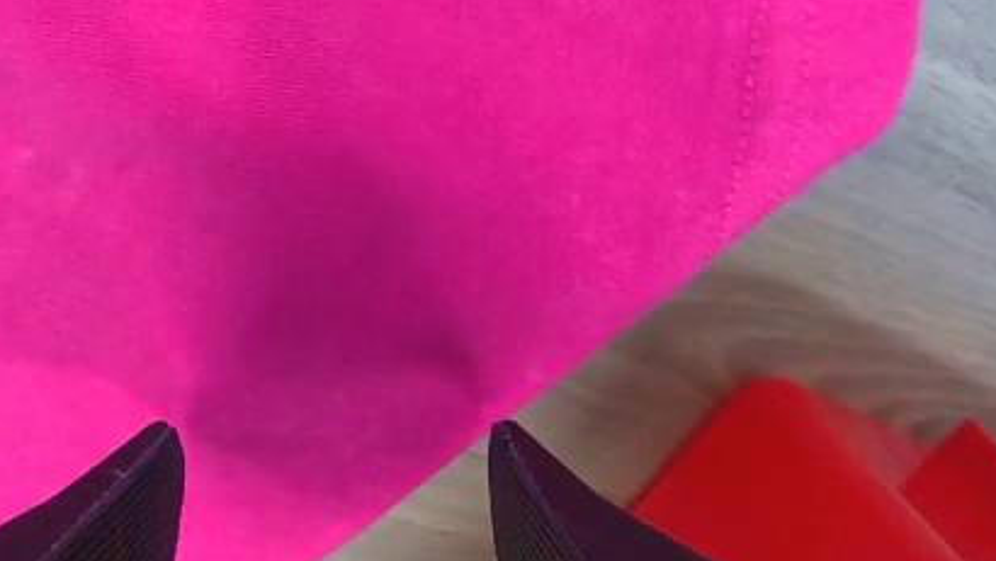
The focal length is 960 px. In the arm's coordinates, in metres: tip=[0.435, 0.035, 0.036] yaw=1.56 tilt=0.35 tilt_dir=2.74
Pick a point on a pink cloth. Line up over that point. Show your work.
Pink cloth: pixel (268, 91)
Going straight down, the gripper lands at: (319, 379)
Offset right in the picture ≈ -0.006 m
Offset up in the picture ≈ 0.052 m
Picture right, in the arm's axes = (cos(yaw), sin(yaw)) = (cos(1.56), sin(1.56)) = (0.011, 1.000)
Picture up, in the arm's axes = (-sin(yaw), cos(yaw)) = (-1.000, 0.011)
Move = offset right * picture right + offset up * picture up = -0.006 * (0.011, 1.000) + 0.052 * (-1.000, 0.011) = (-0.052, -0.005) m
New position = tip + move = (0.435, 0.035) + (-0.052, -0.005) = (0.383, 0.030) m
Distance to move = sqrt((-0.052)^2 + (-0.005)^2) = 0.052 m
Lined up to begin with (within 0.02 m)? 0.052 >= 0.02, so no
